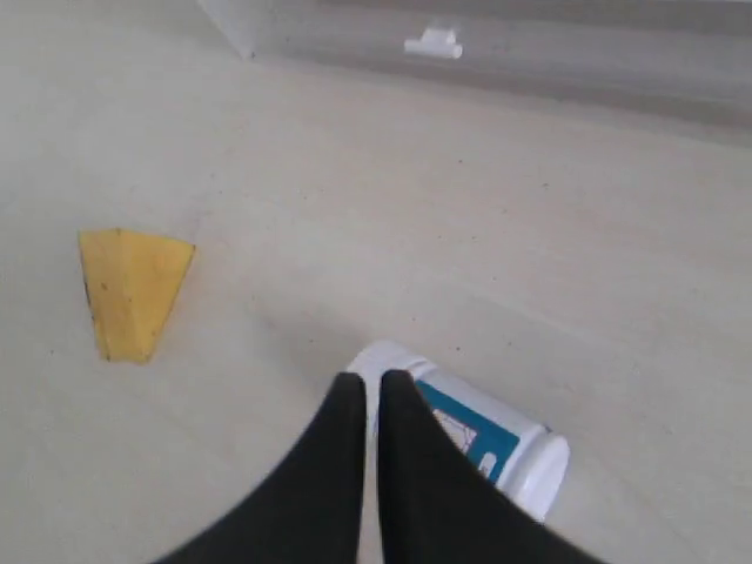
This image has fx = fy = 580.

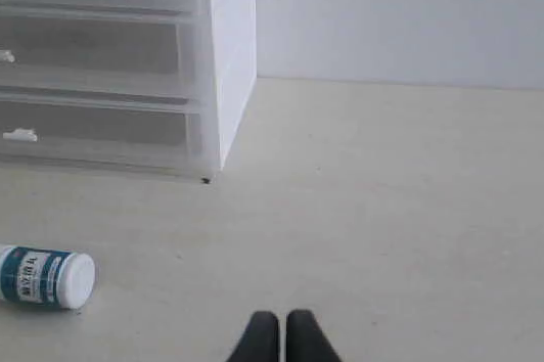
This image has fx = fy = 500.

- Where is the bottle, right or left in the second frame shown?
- left
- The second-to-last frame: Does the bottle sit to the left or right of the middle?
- right
